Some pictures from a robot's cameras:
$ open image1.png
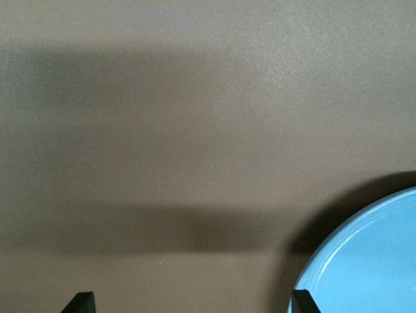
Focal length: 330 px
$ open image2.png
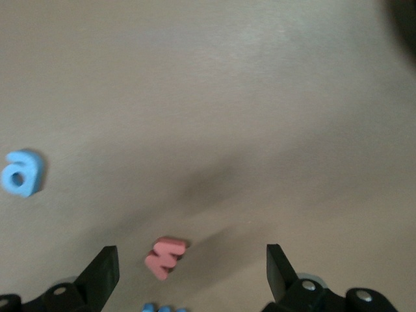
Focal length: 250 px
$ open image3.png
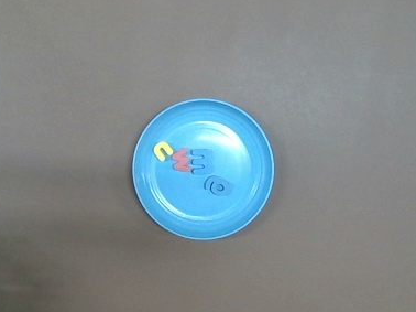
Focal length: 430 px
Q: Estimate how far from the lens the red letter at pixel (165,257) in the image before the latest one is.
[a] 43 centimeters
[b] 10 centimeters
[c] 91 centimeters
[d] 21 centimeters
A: [d]
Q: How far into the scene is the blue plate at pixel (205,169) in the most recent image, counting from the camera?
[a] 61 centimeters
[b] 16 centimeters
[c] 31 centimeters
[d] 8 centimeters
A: [a]
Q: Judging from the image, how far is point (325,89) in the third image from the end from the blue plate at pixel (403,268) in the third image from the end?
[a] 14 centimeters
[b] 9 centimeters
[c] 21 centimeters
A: [a]
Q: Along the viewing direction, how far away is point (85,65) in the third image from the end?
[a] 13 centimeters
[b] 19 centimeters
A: [b]
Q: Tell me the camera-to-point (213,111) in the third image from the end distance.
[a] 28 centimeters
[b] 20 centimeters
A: [b]
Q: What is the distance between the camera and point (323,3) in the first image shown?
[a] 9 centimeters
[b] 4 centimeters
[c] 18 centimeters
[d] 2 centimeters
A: [c]
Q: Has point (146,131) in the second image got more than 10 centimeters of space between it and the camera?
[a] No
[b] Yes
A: [b]
